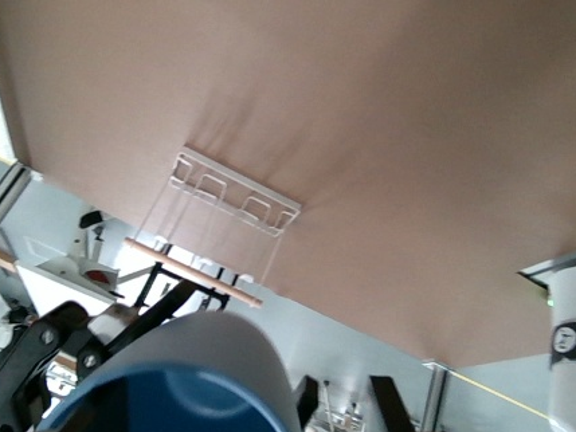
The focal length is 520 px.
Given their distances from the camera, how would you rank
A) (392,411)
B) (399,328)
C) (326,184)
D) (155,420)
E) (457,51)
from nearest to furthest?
(392,411) → (155,420) → (457,51) → (326,184) → (399,328)

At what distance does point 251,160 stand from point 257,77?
0.653 ft

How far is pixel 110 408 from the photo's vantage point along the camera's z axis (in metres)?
0.140

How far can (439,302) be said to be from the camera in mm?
1071

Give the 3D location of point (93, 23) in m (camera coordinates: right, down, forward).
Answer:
(-0.265, -0.263, 0.697)

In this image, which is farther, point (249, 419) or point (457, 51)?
point (457, 51)

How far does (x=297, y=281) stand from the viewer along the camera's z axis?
49.04 inches

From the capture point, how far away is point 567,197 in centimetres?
66.6

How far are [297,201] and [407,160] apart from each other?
259 mm

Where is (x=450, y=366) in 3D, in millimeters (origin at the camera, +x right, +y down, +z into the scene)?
(430, 400, 1382)

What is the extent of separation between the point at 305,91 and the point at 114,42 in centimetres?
28.0

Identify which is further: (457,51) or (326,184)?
(326,184)

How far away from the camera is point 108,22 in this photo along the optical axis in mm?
685

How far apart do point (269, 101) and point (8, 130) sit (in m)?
0.682

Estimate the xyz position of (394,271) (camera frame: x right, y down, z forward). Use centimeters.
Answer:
(20.7, 10.9, 102.2)

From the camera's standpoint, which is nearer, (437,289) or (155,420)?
(155,420)

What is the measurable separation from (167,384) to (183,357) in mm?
69

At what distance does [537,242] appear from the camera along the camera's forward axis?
2.531ft

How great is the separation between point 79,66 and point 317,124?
385 millimetres

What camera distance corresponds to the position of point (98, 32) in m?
0.711

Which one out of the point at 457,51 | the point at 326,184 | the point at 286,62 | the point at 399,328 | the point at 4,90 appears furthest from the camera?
the point at 399,328

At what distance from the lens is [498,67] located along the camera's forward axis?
533 mm

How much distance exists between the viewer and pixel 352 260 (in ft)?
3.433
